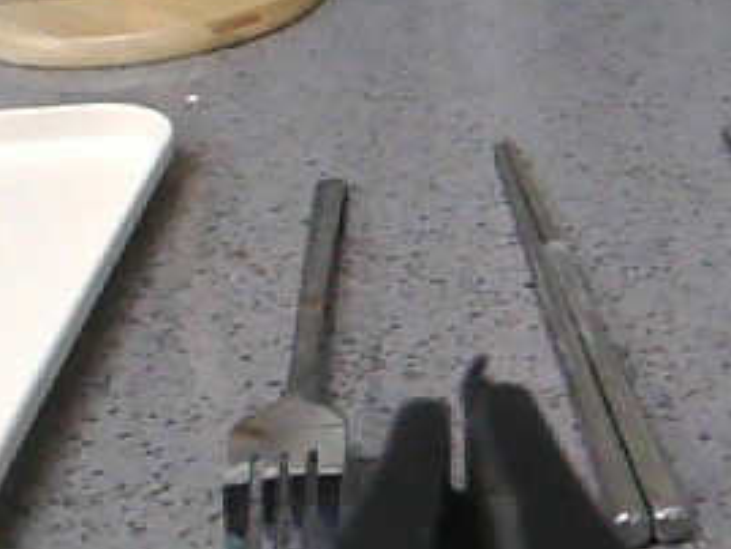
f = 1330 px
Query: If you stretched a string from the spot at (191, 14) straight to the spot at (172, 267), how long would it be? In cm, please. Roughly is fine. Leave out the unit.
Result: 19
Query: please estimate depth for the spot at (267, 400)
In cm, please. Roughly is fine. Leave out the unit.
Result: 31
Query: the camera and the spot at (69, 542) less than 12 centimeters apart?
Result: No.
Query: Depth to the spot at (191, 14), please. In cm, please. Roughly is fine. Leave out the unit.
Result: 53
Query: Is the spot at (615, 129) or is the spot at (262, 335) the farther one from the camera?
Result: spot at (615, 129)
